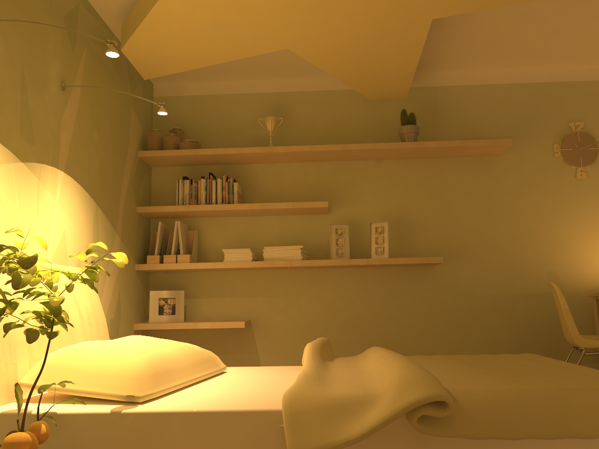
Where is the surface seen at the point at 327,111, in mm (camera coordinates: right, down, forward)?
(216, -863, 3956)

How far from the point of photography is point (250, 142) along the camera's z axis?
13.0 feet

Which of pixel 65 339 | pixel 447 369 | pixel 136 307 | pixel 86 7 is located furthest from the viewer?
pixel 136 307

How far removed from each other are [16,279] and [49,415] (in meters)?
0.46

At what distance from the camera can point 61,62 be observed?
2.59 metres

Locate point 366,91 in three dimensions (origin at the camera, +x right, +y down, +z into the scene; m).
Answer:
(0.47, -0.94, 3.65)

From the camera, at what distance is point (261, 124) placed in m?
3.97

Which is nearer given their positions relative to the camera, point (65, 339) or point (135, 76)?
point (65, 339)

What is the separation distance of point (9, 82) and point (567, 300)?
11.9 ft

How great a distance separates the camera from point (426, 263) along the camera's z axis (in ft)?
11.4

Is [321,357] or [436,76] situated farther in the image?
[436,76]

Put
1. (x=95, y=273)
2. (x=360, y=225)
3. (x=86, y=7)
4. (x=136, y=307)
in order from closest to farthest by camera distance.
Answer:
1. (x=95, y=273)
2. (x=86, y=7)
3. (x=136, y=307)
4. (x=360, y=225)

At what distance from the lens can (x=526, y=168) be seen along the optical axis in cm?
383

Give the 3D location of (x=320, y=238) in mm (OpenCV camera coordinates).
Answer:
(153, 101, 3818)

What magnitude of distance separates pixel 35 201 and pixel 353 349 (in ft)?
7.56

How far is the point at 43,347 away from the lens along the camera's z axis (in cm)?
201

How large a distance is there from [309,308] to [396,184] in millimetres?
1118

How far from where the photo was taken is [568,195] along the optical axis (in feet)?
12.4

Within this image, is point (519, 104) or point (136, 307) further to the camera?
point (519, 104)

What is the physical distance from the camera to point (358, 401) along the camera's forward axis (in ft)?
4.99

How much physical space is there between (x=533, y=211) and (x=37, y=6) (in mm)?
3349

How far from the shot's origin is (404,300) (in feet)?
12.2

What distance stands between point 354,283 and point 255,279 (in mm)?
725
